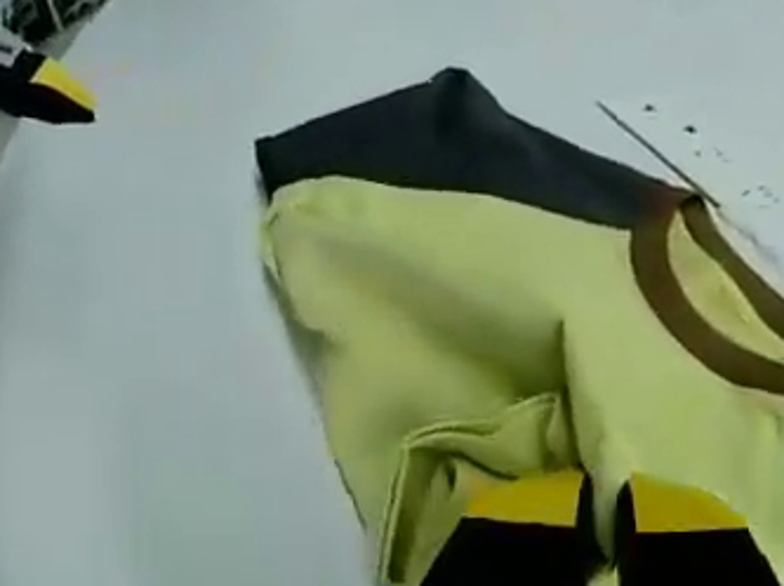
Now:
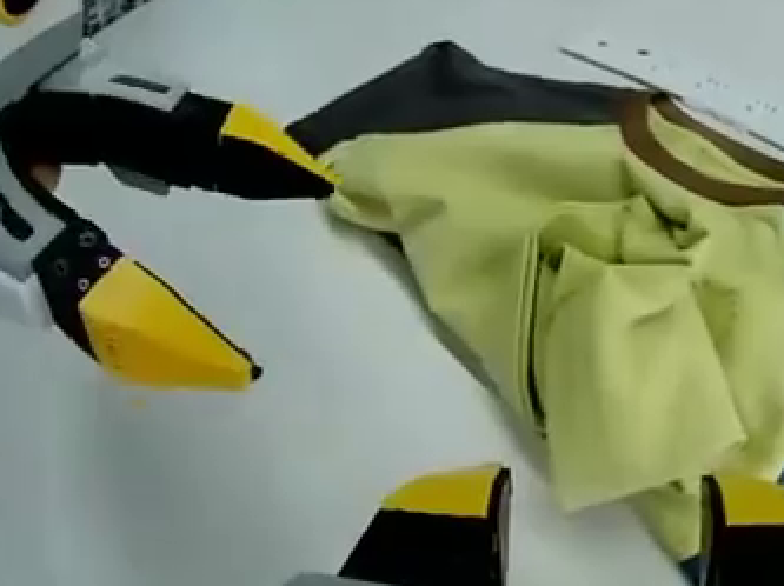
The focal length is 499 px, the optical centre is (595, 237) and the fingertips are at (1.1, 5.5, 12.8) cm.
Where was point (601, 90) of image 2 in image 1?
[628, 176]
